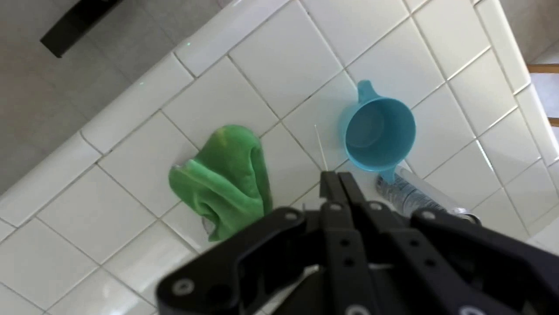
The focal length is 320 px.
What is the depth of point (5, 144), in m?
1.29
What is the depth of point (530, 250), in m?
0.10
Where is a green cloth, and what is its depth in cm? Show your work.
Position in the image: (220, 184)
Edge pixels: (192, 208), (263, 156)
Apparent size = sqrt((263 - 192)^2 + (208 - 156)^2) = 88 px
Physical size: about 12.4 cm
Depth = focal length * physical size / apparent size = 320 * 12.4 / 88 = 45.1 cm
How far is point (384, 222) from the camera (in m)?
0.12
